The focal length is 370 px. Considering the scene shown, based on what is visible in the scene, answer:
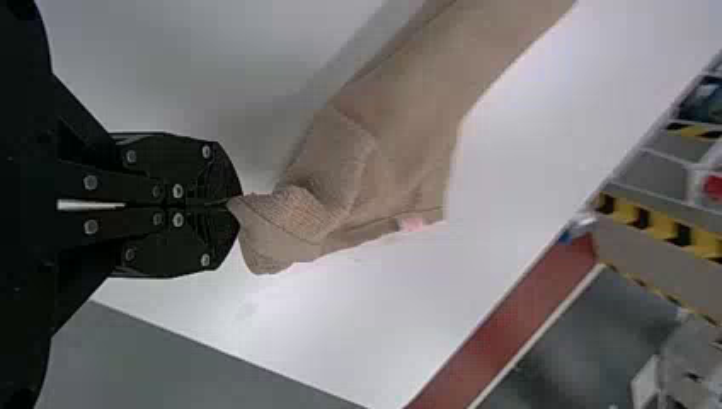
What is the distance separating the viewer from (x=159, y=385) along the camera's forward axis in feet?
4.235

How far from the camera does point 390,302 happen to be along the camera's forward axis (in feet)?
1.321

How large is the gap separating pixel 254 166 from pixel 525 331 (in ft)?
9.138

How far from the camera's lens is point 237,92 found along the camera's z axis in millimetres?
238

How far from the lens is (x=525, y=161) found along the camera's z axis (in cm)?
42.4

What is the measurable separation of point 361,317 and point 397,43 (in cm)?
26.7

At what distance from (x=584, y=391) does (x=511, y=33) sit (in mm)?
4944

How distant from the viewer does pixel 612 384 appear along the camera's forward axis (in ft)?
15.119

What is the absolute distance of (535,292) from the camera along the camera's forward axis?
2420 millimetres

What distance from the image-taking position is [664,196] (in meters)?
1.971

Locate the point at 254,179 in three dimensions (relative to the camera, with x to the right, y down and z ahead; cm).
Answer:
(-8.1, -1.7, 26.7)

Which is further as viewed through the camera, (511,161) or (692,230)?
(692,230)

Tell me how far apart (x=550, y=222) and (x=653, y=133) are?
2.256m

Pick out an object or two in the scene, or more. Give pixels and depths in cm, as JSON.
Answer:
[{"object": "towel", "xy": [401, 145], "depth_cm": 29.2}]

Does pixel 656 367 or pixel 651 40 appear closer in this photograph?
pixel 651 40

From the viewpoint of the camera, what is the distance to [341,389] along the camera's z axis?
421mm

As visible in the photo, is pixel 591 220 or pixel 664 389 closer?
pixel 591 220

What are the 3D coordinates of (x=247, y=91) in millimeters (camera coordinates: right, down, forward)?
(-78, -73, 241)
